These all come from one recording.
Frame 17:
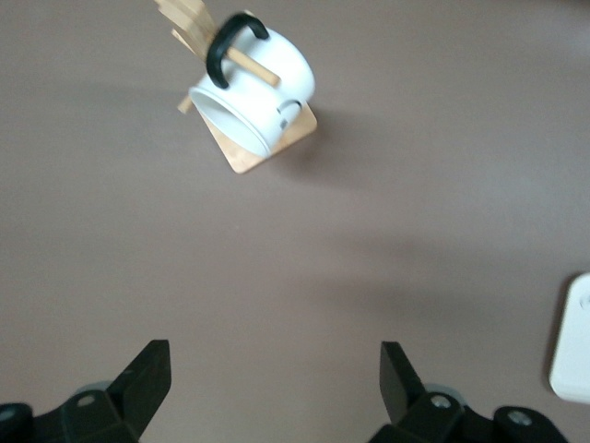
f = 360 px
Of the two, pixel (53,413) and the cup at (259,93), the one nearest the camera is pixel (53,413).
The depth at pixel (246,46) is 31.3 centimeters.
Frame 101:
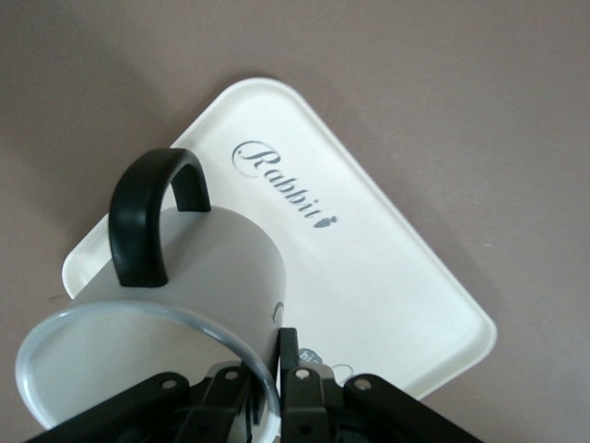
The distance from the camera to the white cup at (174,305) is 10.9 centimeters.
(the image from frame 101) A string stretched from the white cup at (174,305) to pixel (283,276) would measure 8.2 centimeters.
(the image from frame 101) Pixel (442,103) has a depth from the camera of 23.5 centimeters.
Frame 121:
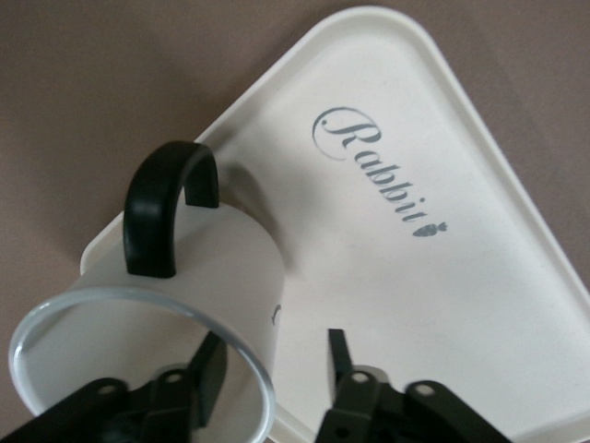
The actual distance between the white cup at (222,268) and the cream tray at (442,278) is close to 12.8 centimeters.
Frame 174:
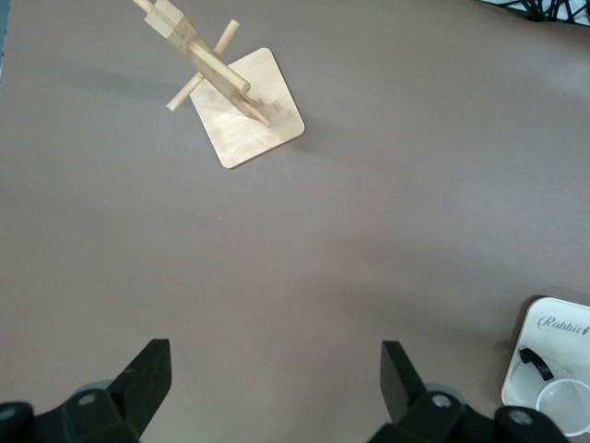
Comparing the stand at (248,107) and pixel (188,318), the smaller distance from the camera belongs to the stand at (248,107).
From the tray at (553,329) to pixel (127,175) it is 81.8 centimeters.
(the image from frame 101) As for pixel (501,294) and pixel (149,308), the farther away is pixel (501,294).
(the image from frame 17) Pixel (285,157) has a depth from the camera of 60.3 centimeters.
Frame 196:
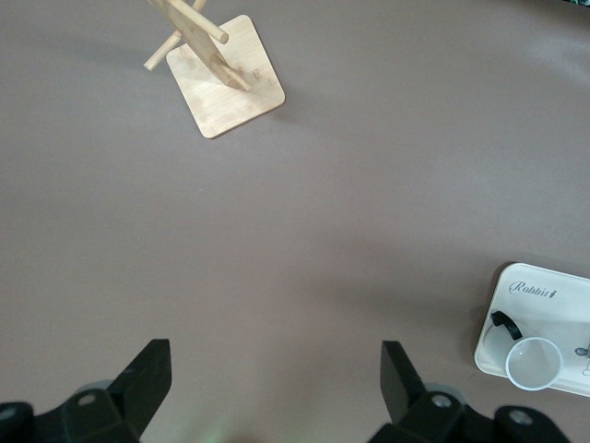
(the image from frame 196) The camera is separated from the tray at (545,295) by 66.4 centimeters.
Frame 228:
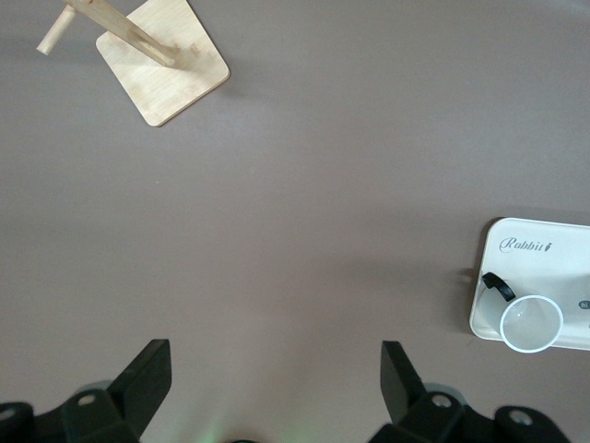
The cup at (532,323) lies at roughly 59.3 centimeters from the camera.
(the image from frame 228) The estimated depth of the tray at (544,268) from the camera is 61.7 centimeters.
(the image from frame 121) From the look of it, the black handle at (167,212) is 11.1 centimeters from the camera.
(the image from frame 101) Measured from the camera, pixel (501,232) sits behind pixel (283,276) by 9.3 centimeters.
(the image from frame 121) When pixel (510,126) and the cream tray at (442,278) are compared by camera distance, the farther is the cream tray at (442,278).
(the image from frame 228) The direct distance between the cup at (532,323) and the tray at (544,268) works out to 10.0 centimeters.
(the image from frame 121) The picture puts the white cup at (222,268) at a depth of 13.4 centimeters.
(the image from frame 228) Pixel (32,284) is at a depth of 64.9 centimeters.
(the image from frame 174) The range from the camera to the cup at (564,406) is 60.3 centimeters.
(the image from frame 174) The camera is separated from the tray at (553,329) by 63.1 centimeters.
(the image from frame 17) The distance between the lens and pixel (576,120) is 57.9 centimeters.
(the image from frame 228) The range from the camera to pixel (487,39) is 55.7 centimeters.
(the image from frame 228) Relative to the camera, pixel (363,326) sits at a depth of 64.6 centimeters.
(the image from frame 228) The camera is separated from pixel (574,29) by 55.2 centimeters.
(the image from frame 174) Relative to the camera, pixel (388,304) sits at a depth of 64.7 centimeters.
